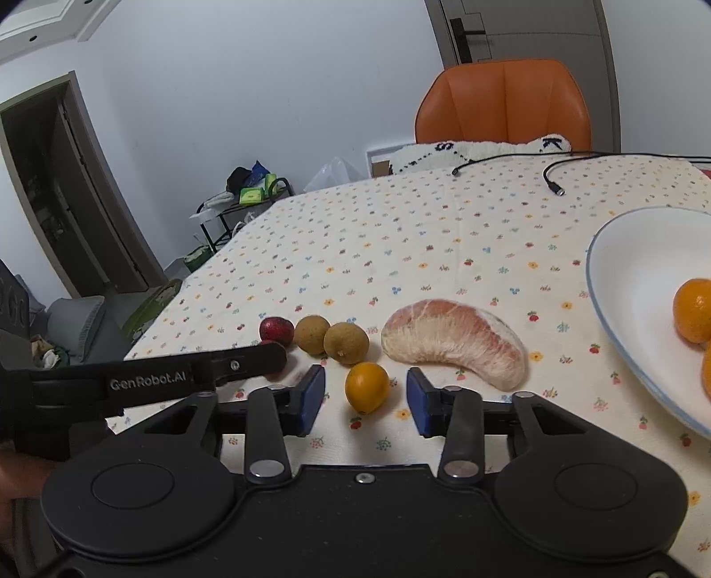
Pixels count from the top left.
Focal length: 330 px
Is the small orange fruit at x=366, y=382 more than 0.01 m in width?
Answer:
Yes
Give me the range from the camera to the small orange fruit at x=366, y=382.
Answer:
0.158 m
